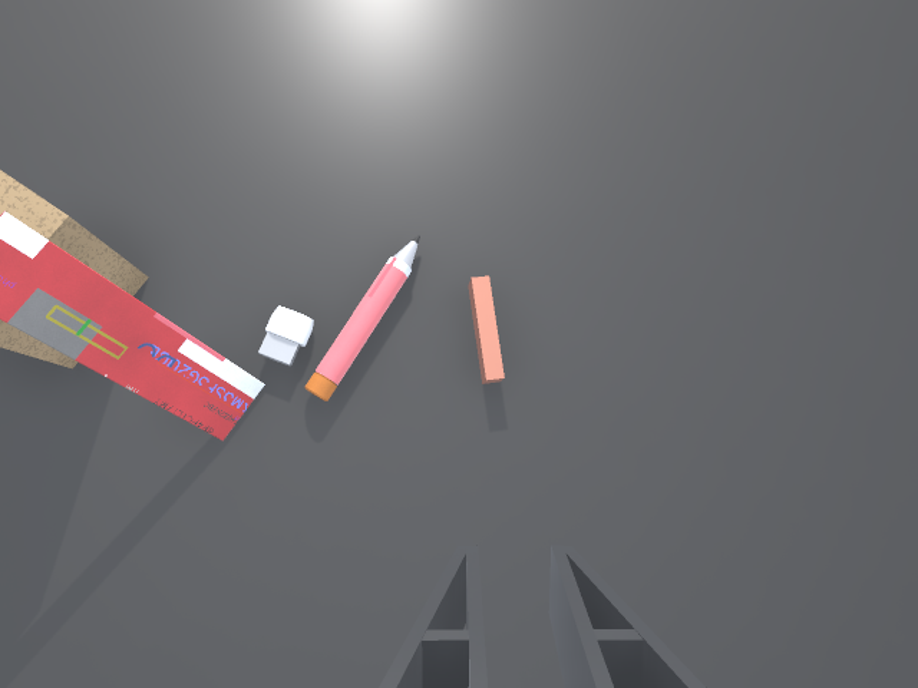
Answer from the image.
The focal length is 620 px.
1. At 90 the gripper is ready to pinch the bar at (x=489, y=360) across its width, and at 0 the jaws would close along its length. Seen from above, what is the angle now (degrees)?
Approx. 82°.
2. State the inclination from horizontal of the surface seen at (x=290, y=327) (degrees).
Approx. 1°.
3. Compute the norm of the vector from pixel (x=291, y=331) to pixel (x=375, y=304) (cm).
Approx. 5.5 centimeters.
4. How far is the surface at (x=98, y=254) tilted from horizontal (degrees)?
Approx. 90°.
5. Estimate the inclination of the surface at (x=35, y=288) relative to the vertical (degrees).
Approx. 45°.
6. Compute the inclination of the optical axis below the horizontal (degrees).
Approx. 77°.
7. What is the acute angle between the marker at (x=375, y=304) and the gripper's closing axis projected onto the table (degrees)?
Approx. 59°.
